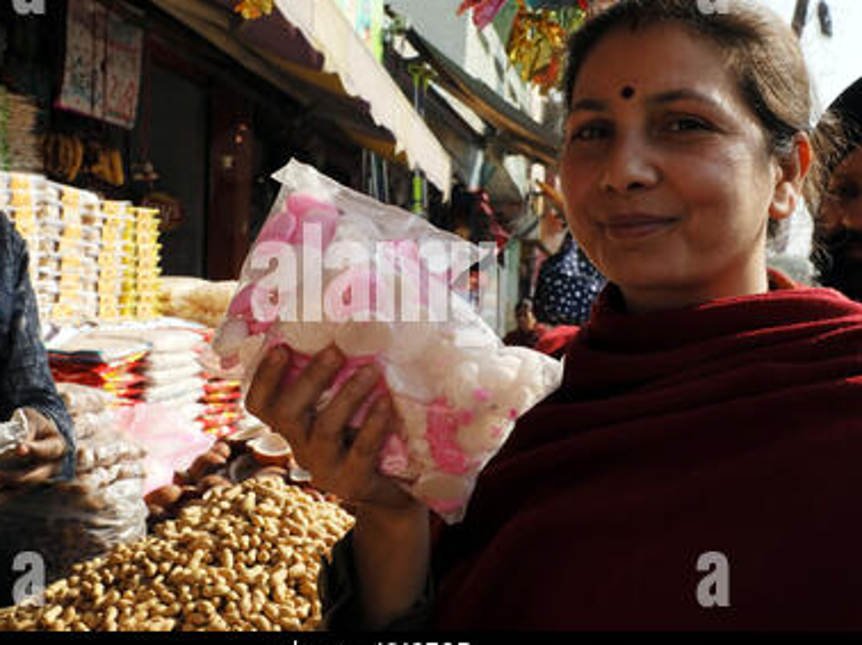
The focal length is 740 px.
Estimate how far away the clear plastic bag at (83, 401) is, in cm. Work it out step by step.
Edge pixels: (63, 399), (116, 402)
Physical size ≈ 20.7 cm
Apparent size = √((116 − 63)² + (402 − 399)²) = 53 px
Distance = focal length × physical size / apparent size = 740 × 20.7 / 53 = 289.0 cm
